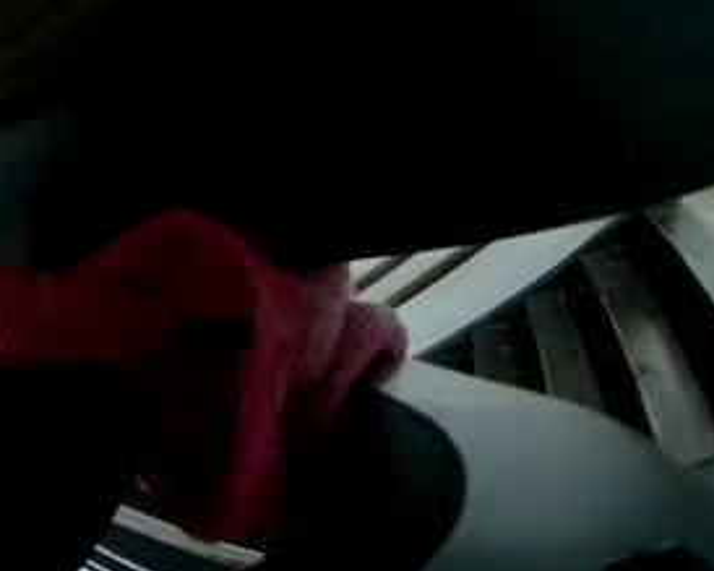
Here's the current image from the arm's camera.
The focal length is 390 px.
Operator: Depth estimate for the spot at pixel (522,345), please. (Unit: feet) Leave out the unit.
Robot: 6
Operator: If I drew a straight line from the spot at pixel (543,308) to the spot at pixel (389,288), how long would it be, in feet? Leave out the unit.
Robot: 2
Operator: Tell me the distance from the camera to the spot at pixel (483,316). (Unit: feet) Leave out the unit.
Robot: 7
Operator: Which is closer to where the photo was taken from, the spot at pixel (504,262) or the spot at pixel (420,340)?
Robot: spot at pixel (504,262)
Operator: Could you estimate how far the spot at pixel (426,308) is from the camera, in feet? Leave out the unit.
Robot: 7
